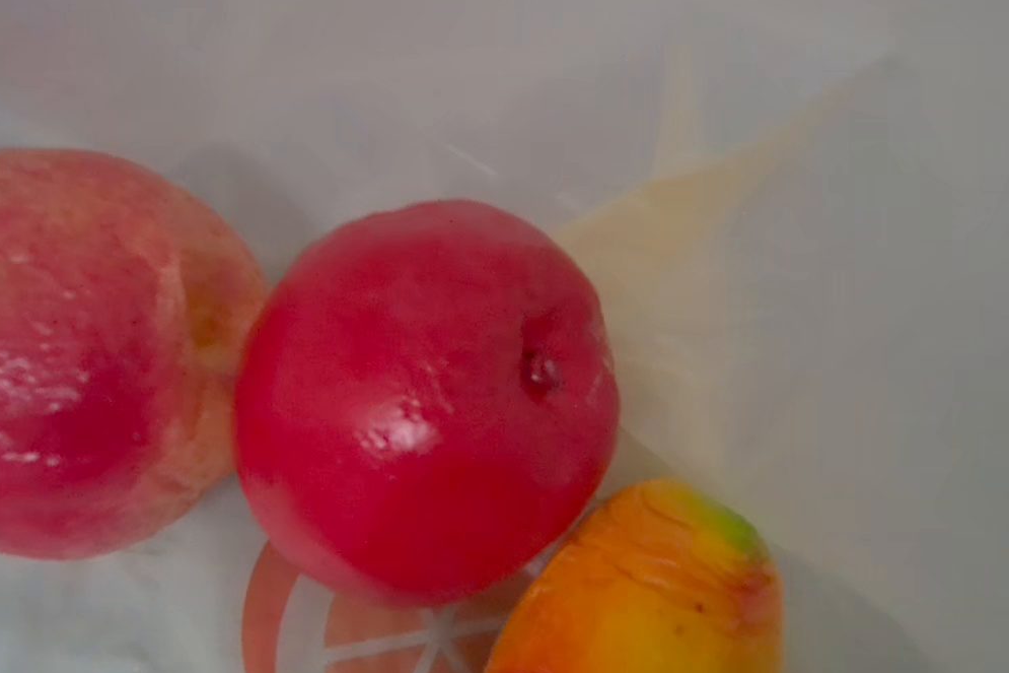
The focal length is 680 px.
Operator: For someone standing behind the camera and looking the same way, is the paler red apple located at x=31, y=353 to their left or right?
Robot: left
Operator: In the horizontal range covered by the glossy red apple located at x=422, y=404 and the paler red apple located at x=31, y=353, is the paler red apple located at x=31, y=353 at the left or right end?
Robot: left
